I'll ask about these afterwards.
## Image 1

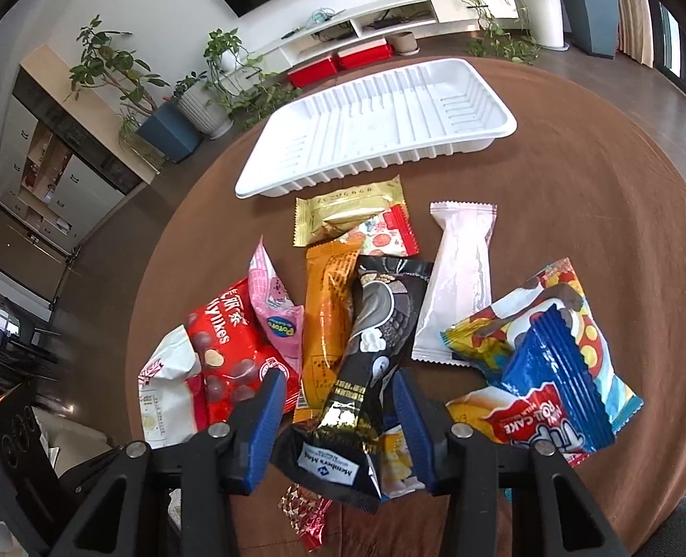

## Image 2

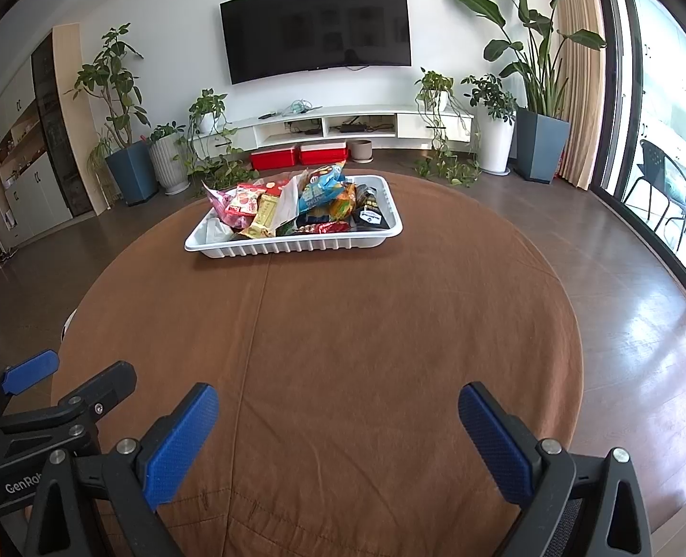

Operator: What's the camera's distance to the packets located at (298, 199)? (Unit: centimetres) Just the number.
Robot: 33.6
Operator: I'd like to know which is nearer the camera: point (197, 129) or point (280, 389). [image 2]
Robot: point (280, 389)
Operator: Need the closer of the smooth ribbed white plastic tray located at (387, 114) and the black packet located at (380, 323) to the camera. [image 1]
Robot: black packet
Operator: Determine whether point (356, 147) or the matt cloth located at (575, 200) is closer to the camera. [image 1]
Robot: matt cloth located at (575, 200)
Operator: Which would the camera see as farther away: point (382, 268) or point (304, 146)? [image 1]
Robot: point (304, 146)
